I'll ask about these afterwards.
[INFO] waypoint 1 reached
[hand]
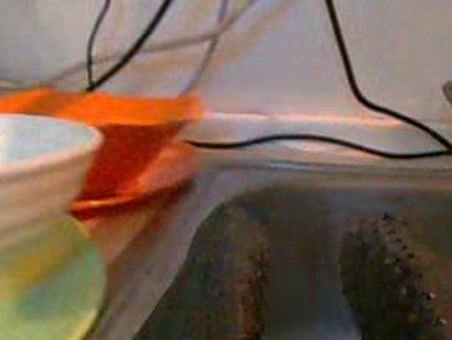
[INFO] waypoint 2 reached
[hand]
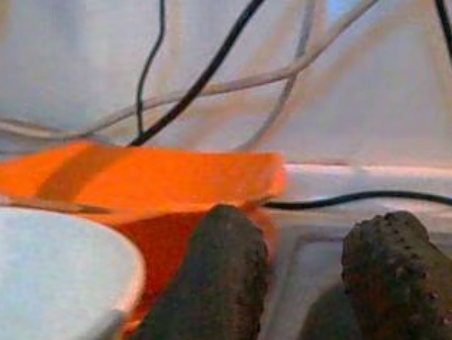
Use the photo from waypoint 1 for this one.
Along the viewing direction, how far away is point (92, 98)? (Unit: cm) 52.0 cm.
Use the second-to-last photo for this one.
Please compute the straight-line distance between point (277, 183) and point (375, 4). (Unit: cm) 20.5 cm.
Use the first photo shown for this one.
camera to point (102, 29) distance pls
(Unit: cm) 58.6 cm.
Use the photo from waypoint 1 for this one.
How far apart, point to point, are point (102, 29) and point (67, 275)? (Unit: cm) 37.2 cm.
